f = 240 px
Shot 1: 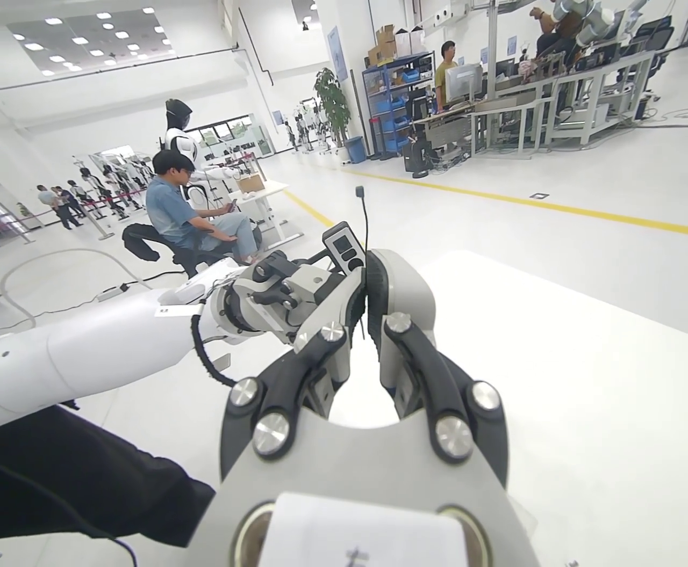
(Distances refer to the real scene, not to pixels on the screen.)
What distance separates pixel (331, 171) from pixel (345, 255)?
19.0 feet.
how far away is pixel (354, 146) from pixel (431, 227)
13.0 feet.
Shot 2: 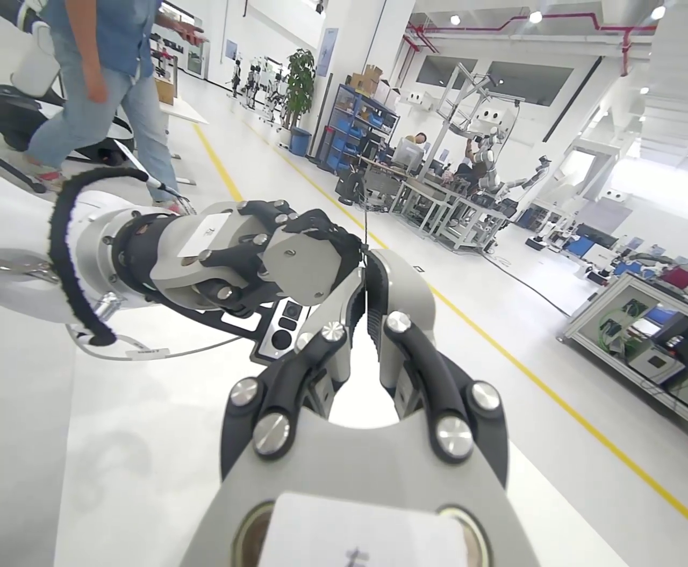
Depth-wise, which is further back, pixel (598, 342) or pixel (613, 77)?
Pixel (613, 77).
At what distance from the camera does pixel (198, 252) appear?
0.5 feet.
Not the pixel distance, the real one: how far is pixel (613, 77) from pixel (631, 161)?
5.6 feet.
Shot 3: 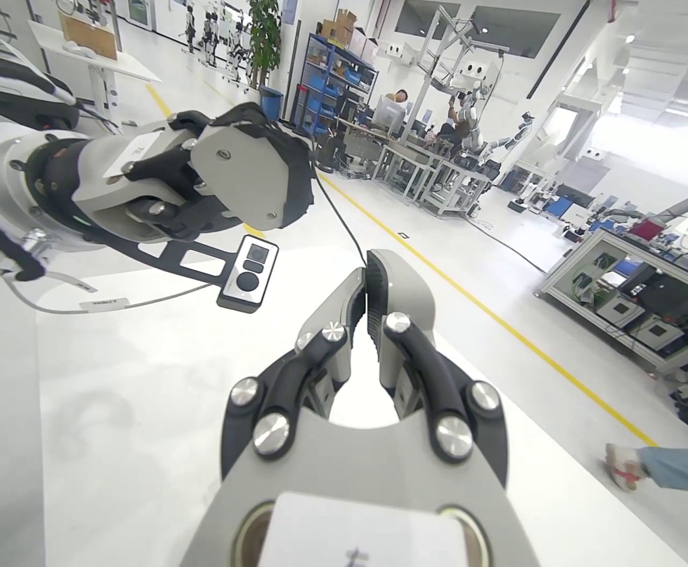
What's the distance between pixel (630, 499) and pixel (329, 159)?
14.5 feet.
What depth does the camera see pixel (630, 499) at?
4.2 feet.
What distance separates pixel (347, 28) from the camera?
13.7 feet.
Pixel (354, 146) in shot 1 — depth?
17.8 feet.
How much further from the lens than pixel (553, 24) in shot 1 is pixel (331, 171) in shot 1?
9.4 feet.
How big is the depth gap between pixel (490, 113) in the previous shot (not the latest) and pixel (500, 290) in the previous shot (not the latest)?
2.9 feet.
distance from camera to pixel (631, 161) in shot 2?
16.5 feet.
